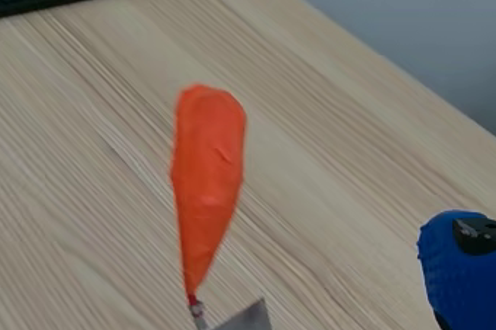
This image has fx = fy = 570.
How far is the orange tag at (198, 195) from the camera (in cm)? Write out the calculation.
True size ≈ 1.6 cm
Opposite edges: (173, 194), (238, 198)
Size in pixels = √((238 - 173)² + (198 - 194)²) = 65 px
Distance = focal length · true size / size in pixels = 570 · 1.6 / 65 = 14.0 cm
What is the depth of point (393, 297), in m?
0.319
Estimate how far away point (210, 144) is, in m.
0.137
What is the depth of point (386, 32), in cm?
71.7
